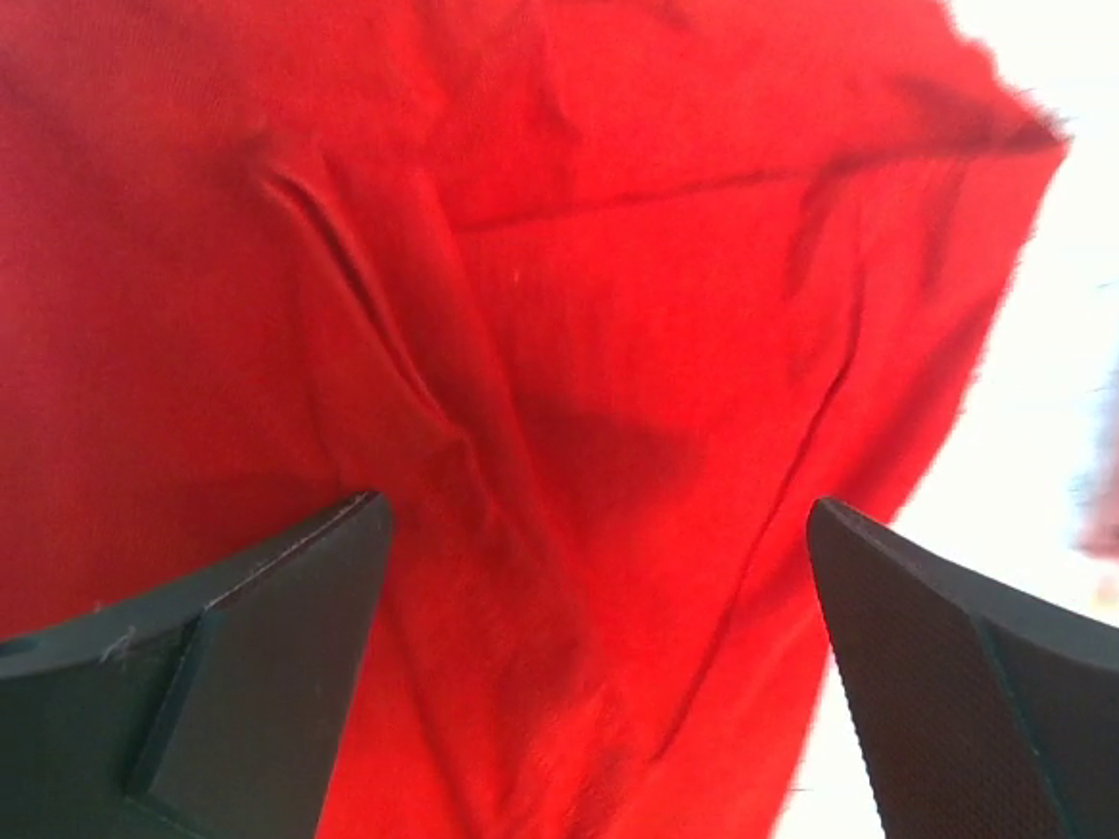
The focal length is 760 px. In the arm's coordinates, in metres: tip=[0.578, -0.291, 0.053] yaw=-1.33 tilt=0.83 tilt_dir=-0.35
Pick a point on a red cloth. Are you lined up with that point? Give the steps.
Red cloth: at (607, 260)
Spot straight below the gripper: (537, 481)
Gap right in the image: about 0.017 m
Gap up in the image: about 0.048 m
Image right, in the arm's axes = (cos(yaw), sin(yaw)) = (cos(-1.33), sin(-1.33)) = (0.238, -0.971)
Image up, in the arm's axes = (-sin(yaw), cos(yaw)) = (0.971, 0.238)
Move = gap right * image right + gap up * image up = 0.017 * (0.238, -0.971) + 0.048 * (0.971, 0.238) = (0.051, -0.005) m
Goal = tip + move = (0.578, -0.291) + (0.051, -0.005) = (0.629, -0.296) m
Length of the move = sqrt(0.051^2 + (-0.005)^2) = 0.051 m
Lined up (within 0.02 m)? 0.051 >= 0.02, so no
